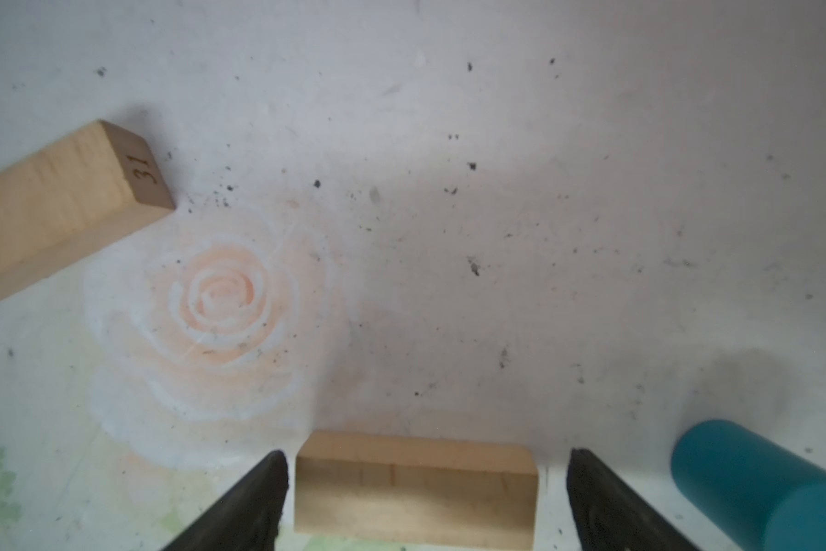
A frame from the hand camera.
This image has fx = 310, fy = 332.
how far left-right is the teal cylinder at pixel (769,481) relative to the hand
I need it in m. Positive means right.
+0.090
